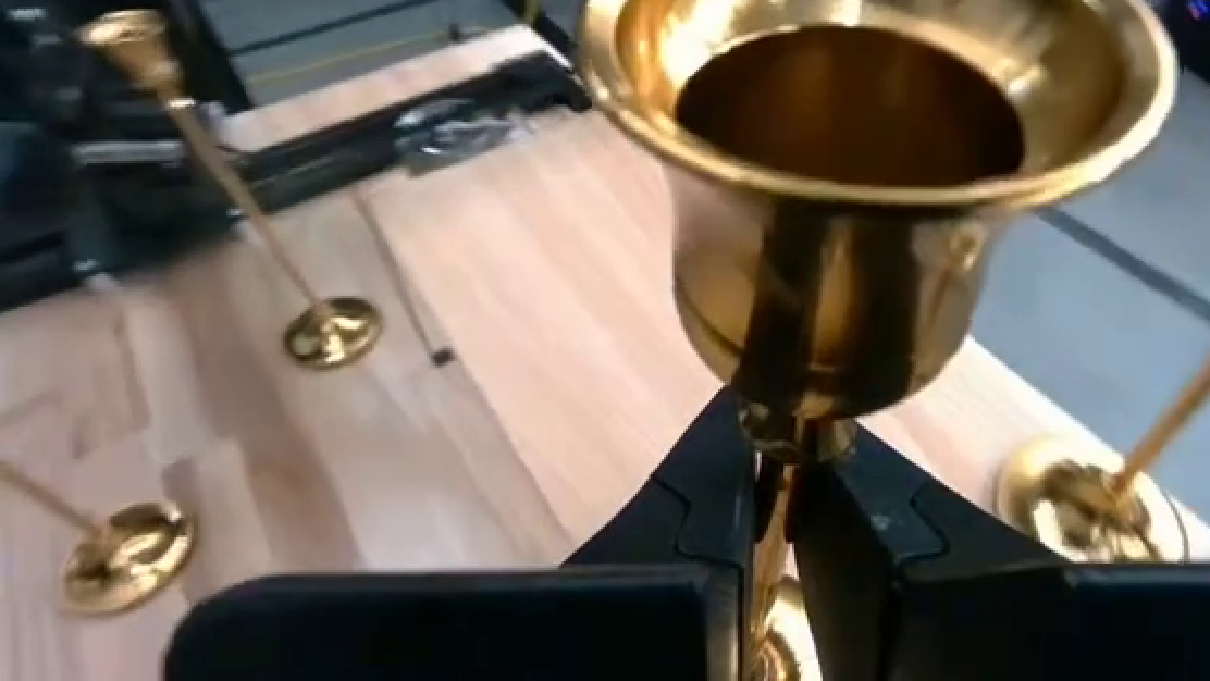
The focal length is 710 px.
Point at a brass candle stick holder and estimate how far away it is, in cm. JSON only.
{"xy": [336, 329], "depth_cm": 51.8}
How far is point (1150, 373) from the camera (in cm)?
141.2
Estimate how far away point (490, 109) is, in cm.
67.9
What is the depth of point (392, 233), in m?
0.38
